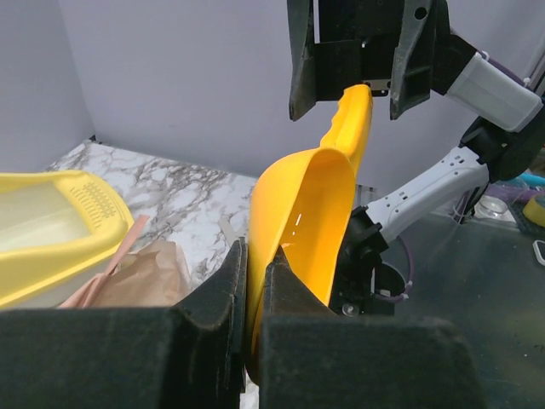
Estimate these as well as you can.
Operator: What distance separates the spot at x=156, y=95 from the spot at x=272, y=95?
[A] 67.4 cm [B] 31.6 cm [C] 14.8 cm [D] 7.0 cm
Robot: [B]
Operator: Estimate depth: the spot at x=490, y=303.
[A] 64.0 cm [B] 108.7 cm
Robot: [A]
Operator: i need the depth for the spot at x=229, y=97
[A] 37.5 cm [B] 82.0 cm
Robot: [B]
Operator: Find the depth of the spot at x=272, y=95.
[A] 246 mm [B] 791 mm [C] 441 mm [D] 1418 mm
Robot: [B]
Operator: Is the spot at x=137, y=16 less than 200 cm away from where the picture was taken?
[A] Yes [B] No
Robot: [A]
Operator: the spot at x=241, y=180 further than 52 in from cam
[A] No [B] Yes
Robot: [A]
